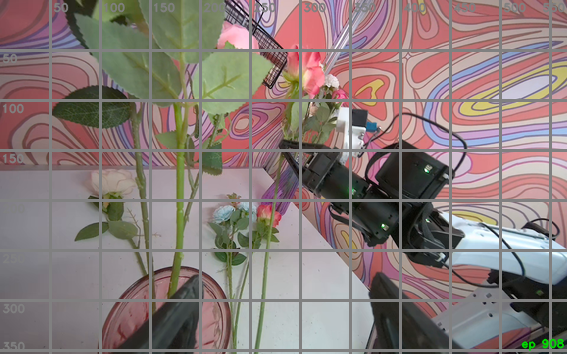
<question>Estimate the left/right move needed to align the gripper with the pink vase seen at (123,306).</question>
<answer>The lateral shift required before the jaws line up with the pink vase seen at (123,306) is 13.2 centimeters to the left.</answer>
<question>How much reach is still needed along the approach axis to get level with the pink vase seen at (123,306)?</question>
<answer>The along-axis distance from the fingertips to the pink vase seen at (123,306) works out to 4.0 centimeters.</answer>
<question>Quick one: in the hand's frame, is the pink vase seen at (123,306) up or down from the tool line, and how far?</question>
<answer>In the gripper frame, the pink vase seen at (123,306)'s up/down displacement from the approach line is 7.6 centimeters down.</answer>
